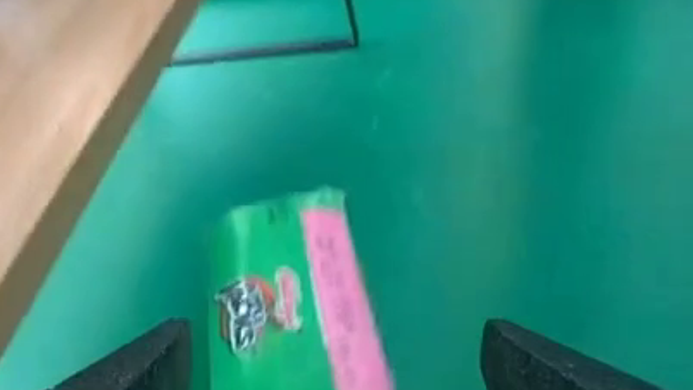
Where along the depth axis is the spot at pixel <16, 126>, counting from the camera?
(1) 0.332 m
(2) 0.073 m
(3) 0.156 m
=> (3)
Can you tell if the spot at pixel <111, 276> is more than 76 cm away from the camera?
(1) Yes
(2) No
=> (2)
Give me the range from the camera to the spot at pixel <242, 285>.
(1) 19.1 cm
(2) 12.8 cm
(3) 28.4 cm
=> (2)
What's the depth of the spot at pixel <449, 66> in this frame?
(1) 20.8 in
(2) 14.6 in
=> (2)
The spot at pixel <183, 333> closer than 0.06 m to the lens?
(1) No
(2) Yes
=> (1)
